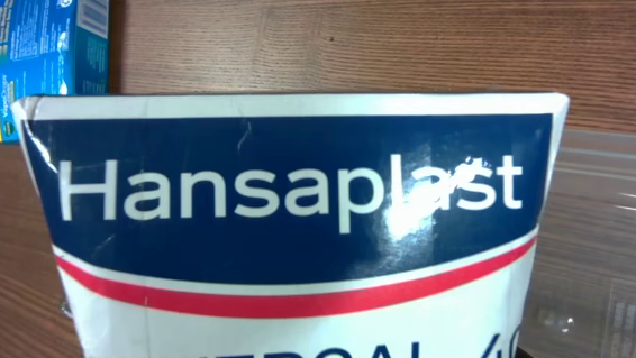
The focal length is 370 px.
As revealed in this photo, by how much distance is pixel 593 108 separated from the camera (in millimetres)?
168

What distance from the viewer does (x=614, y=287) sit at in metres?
0.161

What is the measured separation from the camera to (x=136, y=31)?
26.3 cm

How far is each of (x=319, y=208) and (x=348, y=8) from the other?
0.192m

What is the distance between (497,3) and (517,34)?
0.020 m

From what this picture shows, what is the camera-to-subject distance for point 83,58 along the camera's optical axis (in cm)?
24.5

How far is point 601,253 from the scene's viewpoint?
163 millimetres

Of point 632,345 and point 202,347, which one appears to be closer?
point 202,347

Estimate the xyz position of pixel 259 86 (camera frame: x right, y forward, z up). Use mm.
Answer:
(-37, 227, 57)

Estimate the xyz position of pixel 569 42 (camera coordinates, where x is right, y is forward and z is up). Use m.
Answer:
(0.121, 0.174, 0.066)

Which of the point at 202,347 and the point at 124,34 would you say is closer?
the point at 202,347

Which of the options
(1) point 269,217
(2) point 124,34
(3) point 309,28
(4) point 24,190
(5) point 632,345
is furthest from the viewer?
(4) point 24,190

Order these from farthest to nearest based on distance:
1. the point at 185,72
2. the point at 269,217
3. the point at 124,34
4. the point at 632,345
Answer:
the point at 124,34 > the point at 185,72 > the point at 632,345 > the point at 269,217

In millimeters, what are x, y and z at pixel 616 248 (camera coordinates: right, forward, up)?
(134, 161, -31)

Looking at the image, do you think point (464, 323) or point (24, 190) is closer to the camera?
point (464, 323)

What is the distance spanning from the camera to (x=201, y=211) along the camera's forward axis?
0.049 meters

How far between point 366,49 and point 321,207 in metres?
0.176

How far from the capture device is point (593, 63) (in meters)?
0.170

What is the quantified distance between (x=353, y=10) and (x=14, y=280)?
32.2 centimetres

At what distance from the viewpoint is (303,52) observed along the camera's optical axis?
0.219 m

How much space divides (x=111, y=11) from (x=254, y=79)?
139 mm

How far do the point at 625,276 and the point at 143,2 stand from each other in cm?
33.1

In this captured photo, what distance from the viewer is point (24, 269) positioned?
281mm
